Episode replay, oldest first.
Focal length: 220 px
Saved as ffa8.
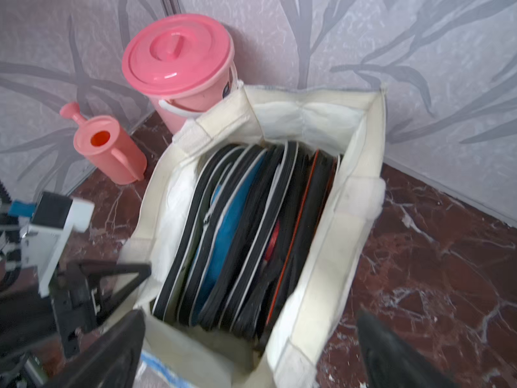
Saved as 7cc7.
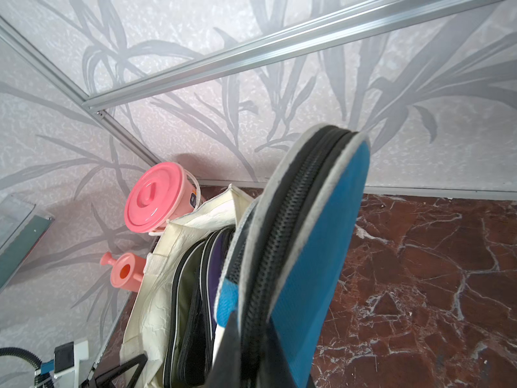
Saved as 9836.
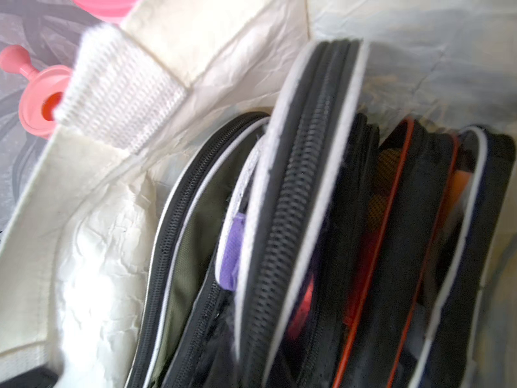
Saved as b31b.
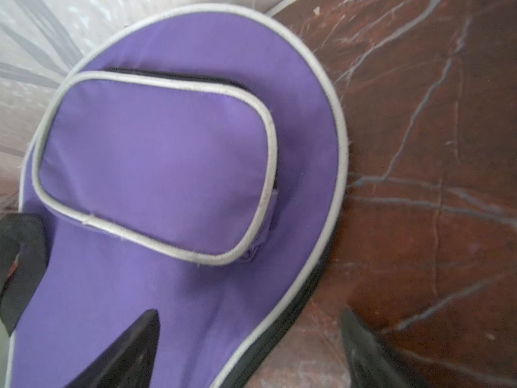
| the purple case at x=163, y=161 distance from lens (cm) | 10.9 |
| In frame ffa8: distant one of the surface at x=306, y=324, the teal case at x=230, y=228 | teal case at x=230, y=228 |
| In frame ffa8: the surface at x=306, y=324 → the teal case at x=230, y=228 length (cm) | 13.9 |
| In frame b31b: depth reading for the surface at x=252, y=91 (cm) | 10.5 |
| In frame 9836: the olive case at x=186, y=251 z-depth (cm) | 14.1 |
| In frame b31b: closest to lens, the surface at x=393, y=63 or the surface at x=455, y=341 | surface at x=455, y=341 |
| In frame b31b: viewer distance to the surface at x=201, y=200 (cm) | 10.1 |
